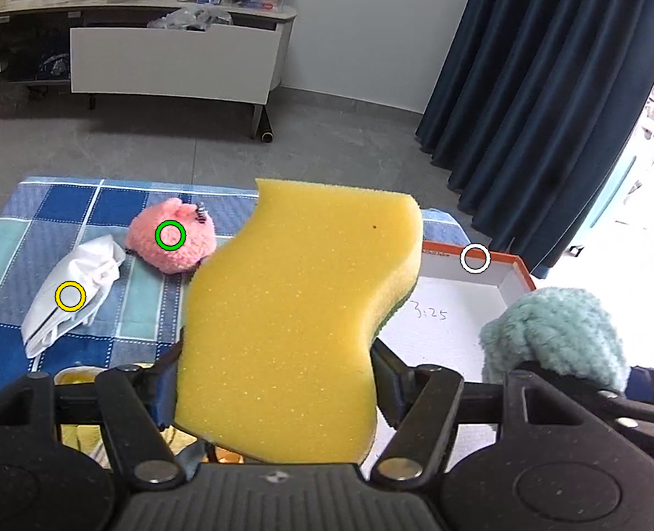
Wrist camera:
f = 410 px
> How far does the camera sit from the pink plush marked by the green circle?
31.1 cm
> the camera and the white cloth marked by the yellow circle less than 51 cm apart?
yes
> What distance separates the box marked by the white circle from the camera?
43.3 cm
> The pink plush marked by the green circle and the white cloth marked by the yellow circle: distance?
9.4 cm
